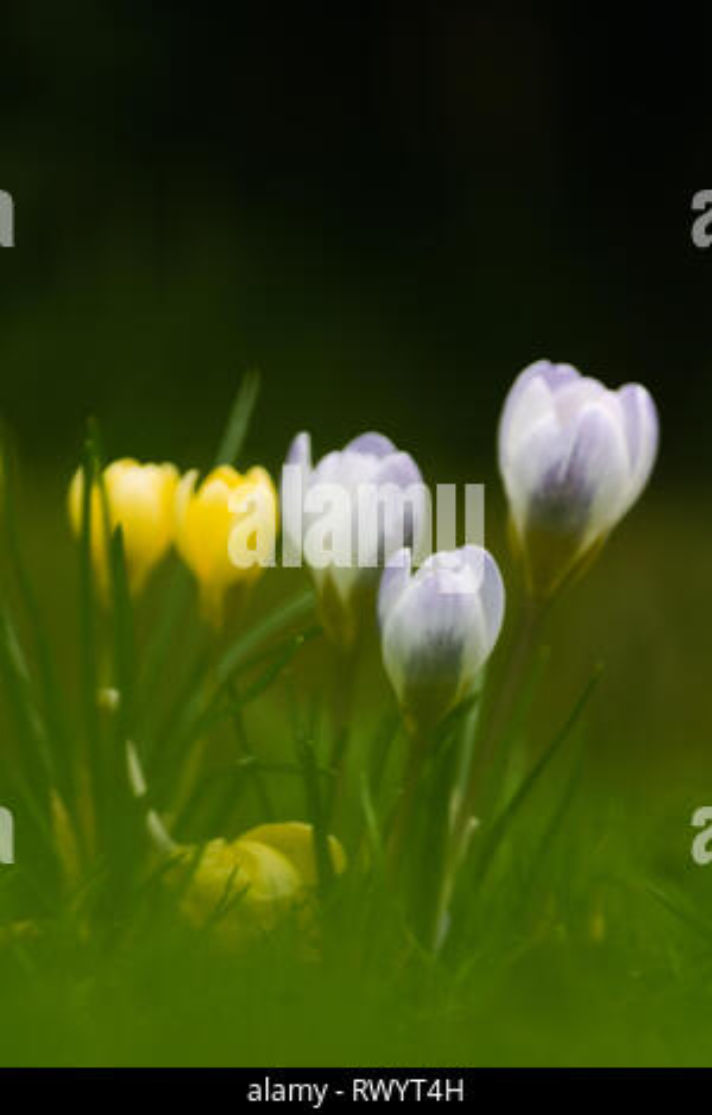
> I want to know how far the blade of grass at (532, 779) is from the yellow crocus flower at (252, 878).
5 centimetres.
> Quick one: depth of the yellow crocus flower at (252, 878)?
49 centimetres.
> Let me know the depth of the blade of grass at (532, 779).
49 centimetres.
